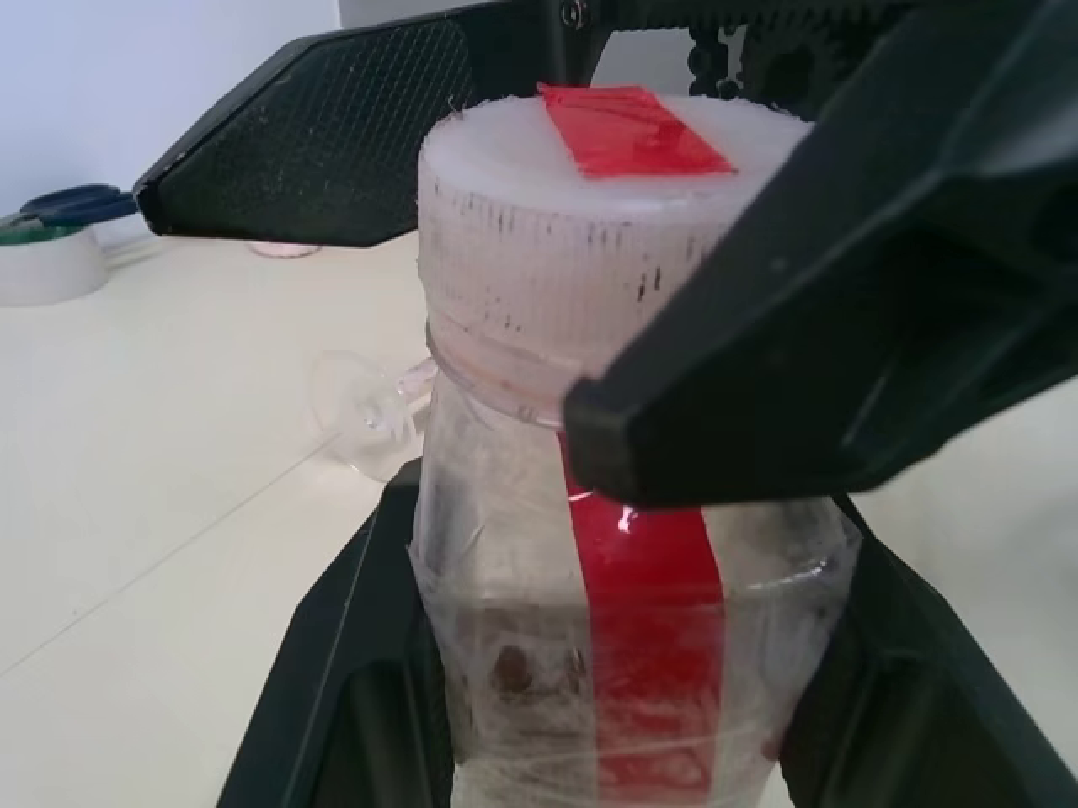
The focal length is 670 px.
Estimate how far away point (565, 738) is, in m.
0.064
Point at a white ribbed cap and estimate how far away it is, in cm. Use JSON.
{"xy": [548, 265], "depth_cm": 5.3}
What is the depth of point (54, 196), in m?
0.541
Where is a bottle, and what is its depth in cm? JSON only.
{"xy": [630, 652], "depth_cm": 5.9}
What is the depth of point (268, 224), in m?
0.078
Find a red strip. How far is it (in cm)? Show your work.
Location: (652, 581)
Edges: (591, 639), (723, 625)
Size in the image = sqrt((723 - 591)^2 + (639 - 625)^2) = 133 px
True size ≈ 1.1 cm
Distance from the camera = focal length * true size / size in the image = 670 * 1.1 / 133 = 5.5 cm
